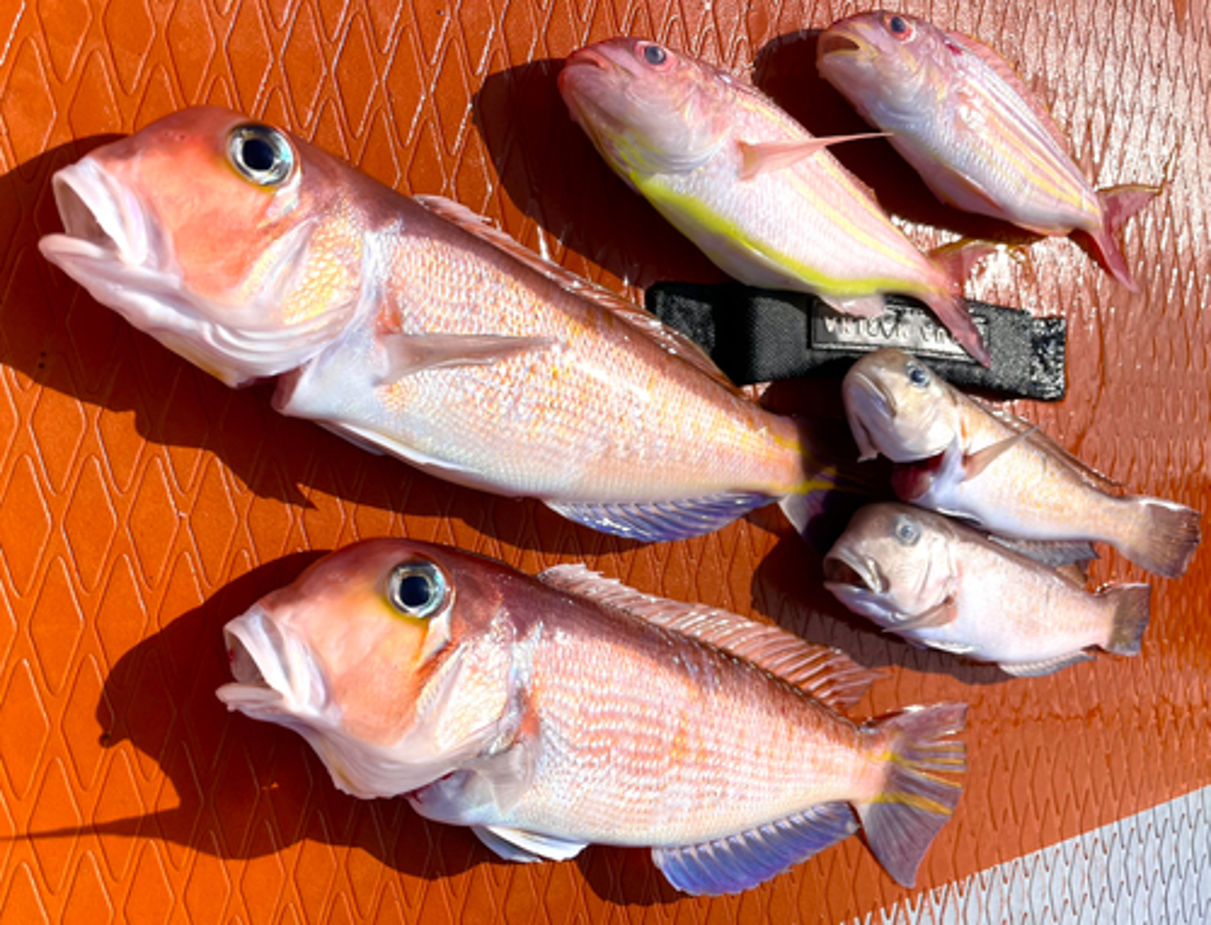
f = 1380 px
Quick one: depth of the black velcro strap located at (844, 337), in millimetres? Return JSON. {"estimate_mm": 680}
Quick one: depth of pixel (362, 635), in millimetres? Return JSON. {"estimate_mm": 472}
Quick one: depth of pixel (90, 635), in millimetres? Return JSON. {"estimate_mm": 514}
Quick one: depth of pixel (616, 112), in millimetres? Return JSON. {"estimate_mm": 569}
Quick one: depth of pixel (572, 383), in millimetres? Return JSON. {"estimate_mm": 528}
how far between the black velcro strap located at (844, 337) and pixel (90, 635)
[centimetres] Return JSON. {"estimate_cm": 37.2}
